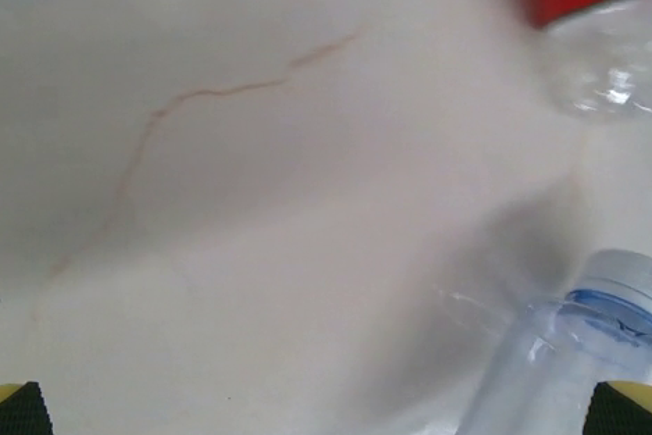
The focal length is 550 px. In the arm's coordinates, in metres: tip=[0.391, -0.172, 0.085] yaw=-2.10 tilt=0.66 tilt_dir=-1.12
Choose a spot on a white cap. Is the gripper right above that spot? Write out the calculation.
White cap: at (634, 284)
Spot straight below the gripper: (218, 349)
Gap right in the image ≈ 0.128 m
Gap up in the image ≈ 0.016 m
Image right, in the arm's axes = (cos(yaw), sin(yaw)) = (cos(-2.10), sin(-2.10)) = (-0.505, -0.863)
Image up, in the arm's axes = (-sin(yaw), cos(yaw)) = (0.863, -0.505)
Move = gap right · image right + gap up · image up = 0.128 · (-0.505, -0.863) + 0.016 · (0.863, -0.505) = (-0.051, -0.119) m
Goal = tip + move = (0.391, -0.172) + (-0.051, -0.119) = (0.340, -0.291) m
Distance to move = √((-0.051)² + (-0.119)²) = 0.129 m
Lined up (within 0.02 m)? 0.129 ≥ 0.02, so no
